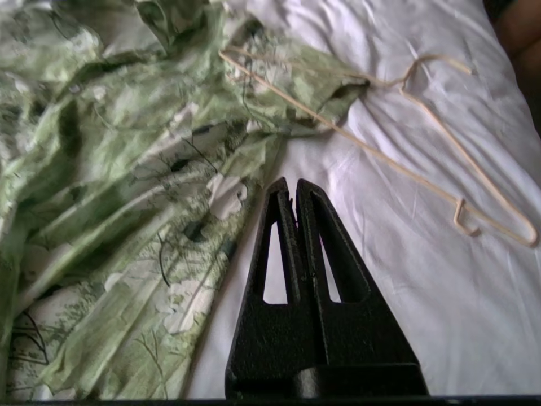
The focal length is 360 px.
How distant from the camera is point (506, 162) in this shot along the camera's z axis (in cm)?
37.8

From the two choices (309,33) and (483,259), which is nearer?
(483,259)

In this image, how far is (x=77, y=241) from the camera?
1.052 feet

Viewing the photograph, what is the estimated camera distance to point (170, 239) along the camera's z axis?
31.5cm

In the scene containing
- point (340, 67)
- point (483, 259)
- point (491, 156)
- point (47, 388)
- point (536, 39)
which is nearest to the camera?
point (47, 388)

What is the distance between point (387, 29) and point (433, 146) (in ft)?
0.759

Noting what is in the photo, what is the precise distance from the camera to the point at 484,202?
0.344m

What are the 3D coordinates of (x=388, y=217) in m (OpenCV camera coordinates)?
(0.109, 0.014, 0.334)

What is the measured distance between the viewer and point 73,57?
0.498 meters

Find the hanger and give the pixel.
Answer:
(412,153)

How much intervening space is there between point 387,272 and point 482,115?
9.84 inches

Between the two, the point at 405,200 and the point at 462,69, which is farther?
the point at 462,69

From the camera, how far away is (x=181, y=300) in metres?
0.289

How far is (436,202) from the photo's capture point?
0.342 meters

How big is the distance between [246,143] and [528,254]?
0.284 metres

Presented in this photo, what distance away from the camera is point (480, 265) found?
305mm

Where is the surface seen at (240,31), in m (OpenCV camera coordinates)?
(-0.042, -0.232, 0.491)

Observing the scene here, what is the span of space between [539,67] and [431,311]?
0.943 m
